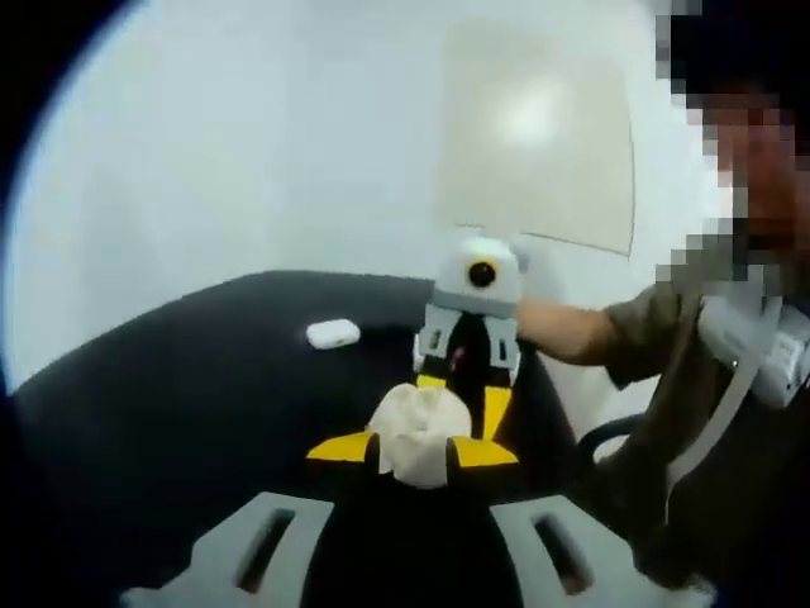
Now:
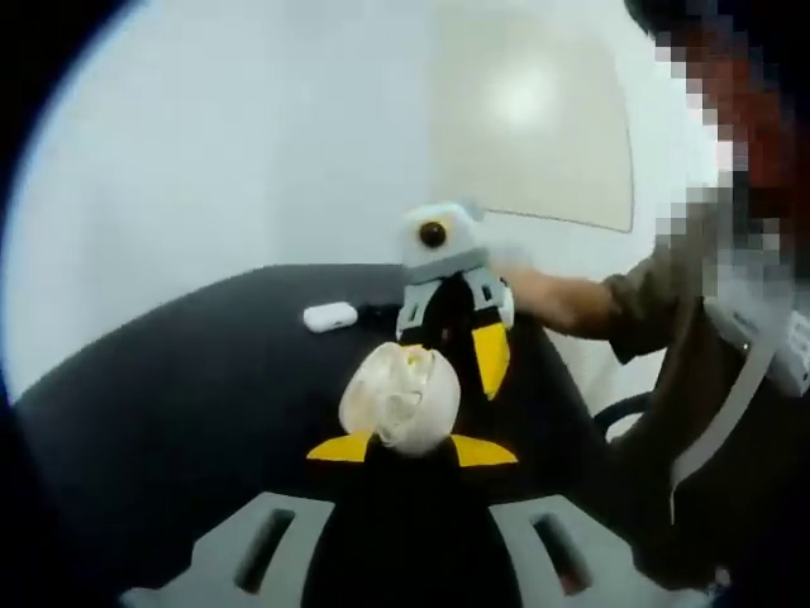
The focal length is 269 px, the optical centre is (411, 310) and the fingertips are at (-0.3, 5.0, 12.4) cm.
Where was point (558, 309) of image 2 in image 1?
[558, 341]
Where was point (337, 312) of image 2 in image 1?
[340, 329]
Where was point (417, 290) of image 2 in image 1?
[438, 314]
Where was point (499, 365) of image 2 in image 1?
[503, 412]
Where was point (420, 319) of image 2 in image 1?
[444, 350]
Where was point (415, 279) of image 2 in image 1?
[438, 301]
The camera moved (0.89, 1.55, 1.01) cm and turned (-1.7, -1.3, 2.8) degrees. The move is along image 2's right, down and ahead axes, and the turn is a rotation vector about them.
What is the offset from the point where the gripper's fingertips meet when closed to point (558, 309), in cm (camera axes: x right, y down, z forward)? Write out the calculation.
Same point in image 1: (558, 341)
Lens distortion: too large to triangulate
Estimated depth ≈ 29.4 cm
Right of the camera ≈ 18.0 cm
Down from the camera ≈ -0.1 cm
Offset = (right, down, depth) - fingertips = (18.0, -0.1, 29.4) - (-0.3, 5.0, 12.4) = (18.3, -5.1, 17.0) cm
If I closed now, would that point be between the fingertips? no
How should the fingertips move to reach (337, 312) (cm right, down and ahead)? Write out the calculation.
Same point in image 1: (340, 329)
Lens distortion: too large to triangulate
Estimated depth ≈ 28.3 cm
Right of the camera ≈ -8.1 cm
Down from the camera ≈ 0.2 cm
Offset = (right, down, depth) - fingertips = (-8.1, 0.2, 28.3) - (-0.3, 5.0, 12.4) = (-7.8, -4.8, 15.9) cm
If I closed now, would that point be between the fingertips? no
